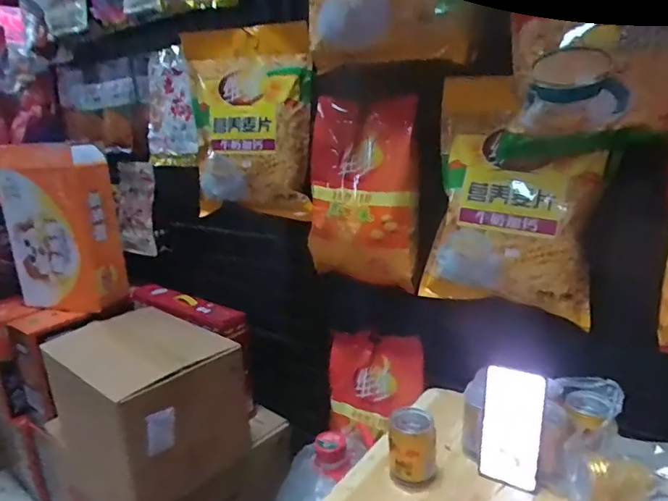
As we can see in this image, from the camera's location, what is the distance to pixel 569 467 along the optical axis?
2.009ft

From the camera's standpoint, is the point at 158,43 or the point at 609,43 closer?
the point at 609,43

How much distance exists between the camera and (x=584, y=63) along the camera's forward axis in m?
0.622

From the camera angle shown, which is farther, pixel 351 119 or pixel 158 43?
pixel 158 43

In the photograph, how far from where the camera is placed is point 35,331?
1.268 metres

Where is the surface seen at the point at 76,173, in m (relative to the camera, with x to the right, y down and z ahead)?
(-0.616, -0.184, 1.142)

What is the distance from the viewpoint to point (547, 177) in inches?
27.78

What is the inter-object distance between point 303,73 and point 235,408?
685 mm

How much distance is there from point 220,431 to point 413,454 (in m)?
0.476

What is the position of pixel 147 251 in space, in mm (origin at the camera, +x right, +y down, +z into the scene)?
(-527, 3, 1350)

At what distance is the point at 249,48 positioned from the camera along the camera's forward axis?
93.2 centimetres

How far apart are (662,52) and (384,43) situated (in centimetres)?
37.9

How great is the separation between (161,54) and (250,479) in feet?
3.227

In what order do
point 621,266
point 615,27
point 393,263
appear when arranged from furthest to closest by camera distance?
point 393,263
point 621,266
point 615,27

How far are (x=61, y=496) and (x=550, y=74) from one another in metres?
1.588

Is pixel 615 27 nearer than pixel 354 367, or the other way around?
pixel 615 27

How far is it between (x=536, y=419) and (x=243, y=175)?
673mm

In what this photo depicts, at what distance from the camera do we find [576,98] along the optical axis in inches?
24.67

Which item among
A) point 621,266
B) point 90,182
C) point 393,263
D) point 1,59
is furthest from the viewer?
point 1,59

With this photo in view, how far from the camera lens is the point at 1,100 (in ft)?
5.851

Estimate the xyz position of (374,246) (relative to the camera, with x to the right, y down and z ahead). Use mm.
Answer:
(76, -7, 884)

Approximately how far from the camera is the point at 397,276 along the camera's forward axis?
2.855 feet

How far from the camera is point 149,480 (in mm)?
878
